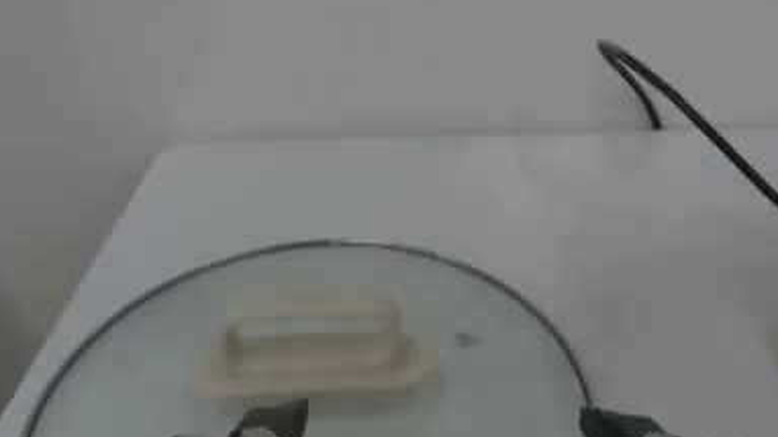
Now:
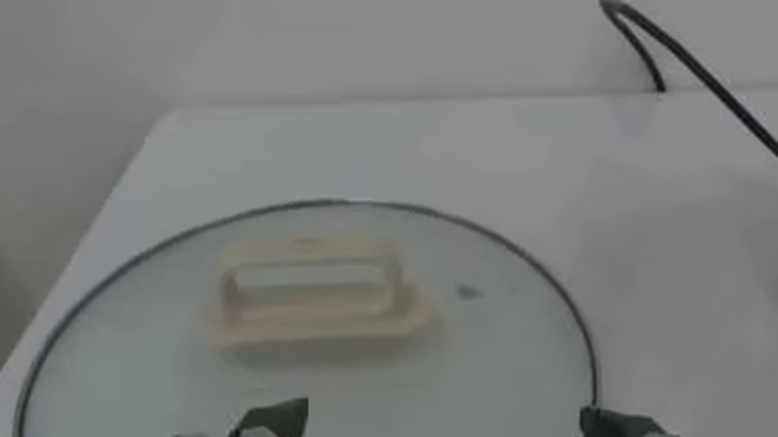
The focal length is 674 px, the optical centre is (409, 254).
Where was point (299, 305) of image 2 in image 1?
[300, 356]
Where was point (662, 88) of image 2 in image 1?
[658, 126]
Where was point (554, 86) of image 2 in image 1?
[552, 125]
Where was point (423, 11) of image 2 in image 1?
[424, 50]
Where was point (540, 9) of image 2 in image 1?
[538, 50]
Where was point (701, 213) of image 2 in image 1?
[697, 259]
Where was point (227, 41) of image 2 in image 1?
[229, 77]
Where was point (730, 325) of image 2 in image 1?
[726, 377]
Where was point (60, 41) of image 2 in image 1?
[62, 75]
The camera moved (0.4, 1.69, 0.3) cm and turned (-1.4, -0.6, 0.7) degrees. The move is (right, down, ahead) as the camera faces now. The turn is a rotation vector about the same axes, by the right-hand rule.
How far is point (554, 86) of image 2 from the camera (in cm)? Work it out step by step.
Match in image 1: (552, 125)
Lens distortion: small
With the camera's turn undone = (552, 125) rotated by (1.4, 0.6, -0.7) degrees = (558, 106)
Parallax in y = 106 - 86 = 20 px
Pixels from centre = 106 - 254 = -148 px
Depth = (focal length × move down - pixels from centre × move ahead) / parallax = (674 × 1.69 - (-148) × 0.3) / 20 = (1139.06 - (-44.4)) / 20 = 1183.46 / 20 = 59.2 cm
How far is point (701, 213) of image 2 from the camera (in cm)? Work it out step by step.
Match in image 1: (697, 259)
Lens distortion: small
With the camera's turn undone = (697, 259) rotated by (1.4, 0.6, -0.7) degrees = (705, 239)
Parallax in y = 239 - 213 = 26 px
Pixels from centre = 239 - 254 = -15 px
Depth = (focal length × move down - pixels from centre × move ahead) / parallax = (674 × 1.69 - (-15) × 0.3) / 26 = (1139.06 - (-4.5)) / 26 = 1143.56 / 26 = 44.0 cm
